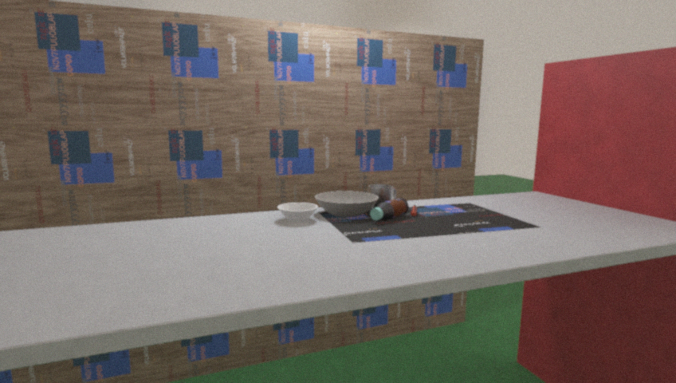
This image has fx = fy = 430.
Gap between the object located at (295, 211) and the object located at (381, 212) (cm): 13.5
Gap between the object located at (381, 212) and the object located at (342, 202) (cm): 1.7
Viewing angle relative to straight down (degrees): 80
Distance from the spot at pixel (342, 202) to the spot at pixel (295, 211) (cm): 22.3
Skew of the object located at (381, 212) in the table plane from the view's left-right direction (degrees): 50
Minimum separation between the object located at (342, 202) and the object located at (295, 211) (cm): 1.4
